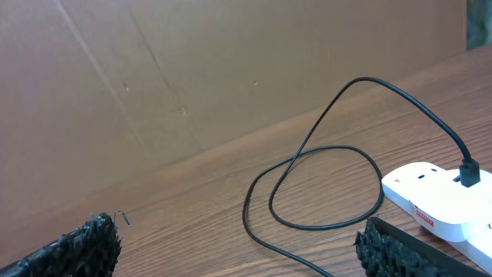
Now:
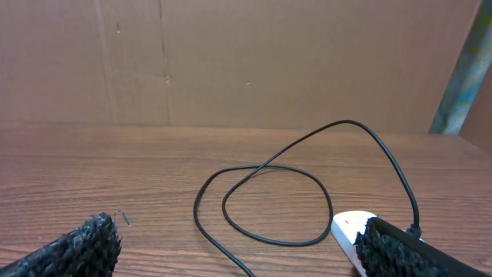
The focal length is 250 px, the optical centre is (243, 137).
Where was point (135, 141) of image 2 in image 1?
[177, 177]
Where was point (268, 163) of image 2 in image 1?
[301, 151]
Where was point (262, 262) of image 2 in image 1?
[323, 251]
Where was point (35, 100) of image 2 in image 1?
[88, 174]
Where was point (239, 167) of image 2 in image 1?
[275, 165]
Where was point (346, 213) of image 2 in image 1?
[394, 172]
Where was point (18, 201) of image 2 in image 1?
hidden
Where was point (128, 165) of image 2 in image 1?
[177, 201]
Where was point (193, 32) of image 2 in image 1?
[187, 60]
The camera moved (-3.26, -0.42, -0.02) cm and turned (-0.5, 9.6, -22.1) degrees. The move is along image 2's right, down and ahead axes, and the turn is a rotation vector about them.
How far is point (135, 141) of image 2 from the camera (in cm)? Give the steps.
In image 1: (177, 177)
Lens distortion: small
With the camera's turn undone = (177, 177) rotated by (0.5, -9.6, 22.1) degrees = (120, 139)
Parallax in x = 120 − 135 = -15 px
Pixels from centre = 120 − 243 = -123 px
Depth = (focal length × move right − pixels from centre × move ahead) ÷ parallax = (250 × (-3.26) − (-123) × (-0.02)) ÷ (-15) = (-815 − 2.46) ÷ (-15) = -817.46 ÷ (-15) = 54.5 cm
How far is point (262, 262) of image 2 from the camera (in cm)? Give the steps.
In image 1: (323, 251)
Lens distortion: small
With the camera's turn undone = (323, 251) rotated by (0.5, -9.6, 22.1) degrees = (233, 259)
Parallax in x = 233 − 262 = -29 px
Pixels from centre = 233 − 243 = -10 px
Depth = (focal length × move right − pixels from centre × move ahead) ÷ parallax = (250 × (-3.26) − (-10) × (-0.02)) ÷ (-29) = (-815 − 0.2) ÷ (-29) = -815.2 ÷ (-29) = 28.1 cm
